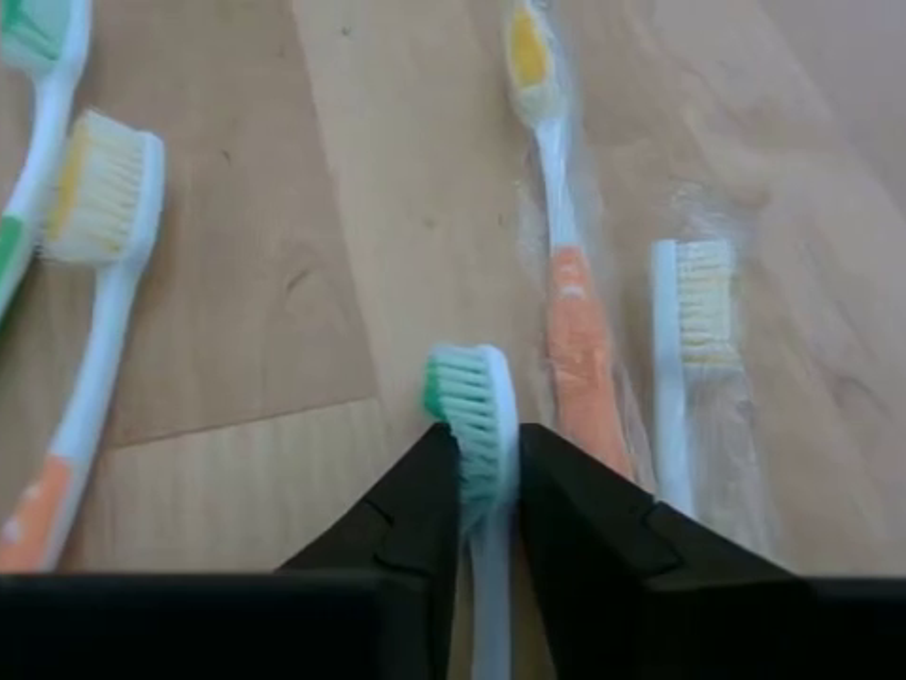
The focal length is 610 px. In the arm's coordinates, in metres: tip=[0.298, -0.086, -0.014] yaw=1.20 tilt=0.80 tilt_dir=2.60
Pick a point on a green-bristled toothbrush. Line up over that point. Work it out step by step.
Green-bristled toothbrush: at (472, 405)
Spot straight below the gripper: (483, 446)
Gap right in the picture ≈ -0.001 m
Gap up in the picture ≈ 0.008 m
Picture right, in the arm's axes = (cos(yaw), sin(yaw)) = (cos(1.20), sin(1.20)) = (0.362, 0.932)
Picture up, in the arm's axes = (-sin(yaw), cos(yaw)) = (-0.932, 0.362)
Move = gap right * picture right + gap up * picture up = -0.001 * (0.362, 0.932) + 0.008 * (-0.932, 0.362) = (-0.008, 0.002) m
Goal = tip + move = (0.298, -0.086) + (-0.008, 0.002) = (0.290, -0.084) m
Distance to move = sqrt((-0.008)^2 + 0.002^2) = 0.008 m
Already lined up (within 0.02 m)? 0.008 < 0.02, so yes
